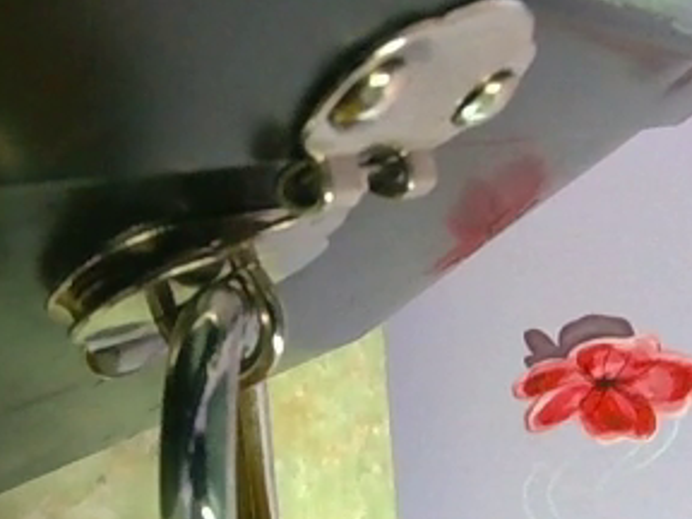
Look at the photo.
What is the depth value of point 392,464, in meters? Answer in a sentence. The camera sees point 392,464 at a depth of 0.616 meters.
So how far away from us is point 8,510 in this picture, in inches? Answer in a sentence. Measured from the camera, point 8,510 is 10.1 inches away.
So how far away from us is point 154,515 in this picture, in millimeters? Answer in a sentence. The distance between the lens and point 154,515 is 328 millimeters.
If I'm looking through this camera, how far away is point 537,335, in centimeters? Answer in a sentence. The range from the camera to point 537,335 is 68.0 centimeters.
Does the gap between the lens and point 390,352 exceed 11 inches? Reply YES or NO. YES
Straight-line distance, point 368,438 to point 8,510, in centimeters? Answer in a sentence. Point 368,438 and point 8,510 are 34.4 centimeters apart.
